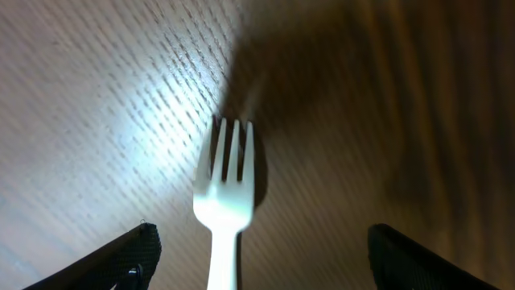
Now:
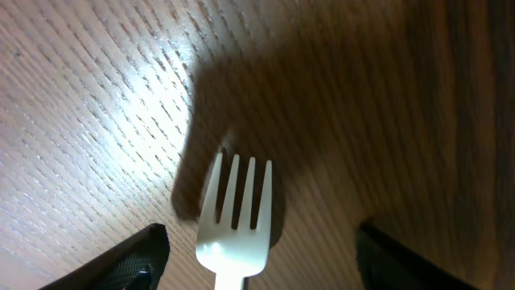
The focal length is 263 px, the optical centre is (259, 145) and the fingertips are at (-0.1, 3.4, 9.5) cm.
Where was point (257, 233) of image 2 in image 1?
[243, 184]
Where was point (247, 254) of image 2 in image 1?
[236, 206]
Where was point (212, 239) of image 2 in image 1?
[206, 192]
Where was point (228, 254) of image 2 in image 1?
[220, 205]
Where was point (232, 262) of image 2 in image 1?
[223, 212]
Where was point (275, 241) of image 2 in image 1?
[261, 197]
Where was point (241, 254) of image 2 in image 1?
[232, 206]
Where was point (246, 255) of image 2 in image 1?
[236, 207]
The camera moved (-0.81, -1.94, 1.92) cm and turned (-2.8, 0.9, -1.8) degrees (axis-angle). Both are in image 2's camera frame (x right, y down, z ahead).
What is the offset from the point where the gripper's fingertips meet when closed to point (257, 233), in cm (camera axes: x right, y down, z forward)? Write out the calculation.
Match in image 1: (243, 184)
Lens distortion: small
Corrected for the turn = (243, 184) rotated by (2.8, -0.9, 1.8) degrees = (238, 170)
Disparity in y = 170 − 233 = -63 px
Pixels from centre = 170 − 145 = 25 px
Depth = (focal length × move down − pixels from centre × move ahead) ÷ disparity = (263 × (-1.94) − 25 × 1.92) ÷ (-63) = (-510.22 − 48) ÷ (-63) = -558.22 ÷ (-63) = 8.9 cm
Right of the camera = (x − centre x) × depth ÷ focal length = (257 − 259) × 8.9 ÷ 263 = -0.1 cm
Down from the camera = (y − centre y) × depth ÷ focal length = (233 − 145) × 8.9 ÷ 263 = 3.0 cm
From the fingertips = (right, down, depth) − fingertips = (-0.1, 3.0, 8.9) − (-0.1, 3.4, 9.5) = (0.0, -0.4, -0.6) cm
Between the fingers? yes
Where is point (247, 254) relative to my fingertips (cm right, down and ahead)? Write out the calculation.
Match in image 1: (236, 206)
Lens distortion: small
Corrected for the turn = (236, 206) rotated by (2.8, -0.9, 1.8) degrees = (230, 192)
Disparity in y = 192 − 254 = -62 px
Pixels from centre = 192 − 145 = 47 px
Depth = (focal length × move down − pixels from centre × move ahead) ÷ disparity = (263 × (-1.94) − 47 × 1.92) ÷ (-62) = (-510.22 − 90.24) ÷ (-62) = -600.46 ÷ (-62) = 9.7 cm
Right of the camera = (x − centre x) × depth ÷ focal length = (247 − 259) × 9.7 ÷ 263 = -0.4 cm
Down from the camera = (y − centre y) × depth ÷ focal length = (254 − 145) × 9.7 ÷ 263 = 4.0 cm
From the fingertips = (right, down, depth) − fingertips = (-0.4, 4.0, 9.7) − (-0.1, 3.4, 9.5) = (-0.3, 0.6, 0.2) cm
Between the fingers? yes
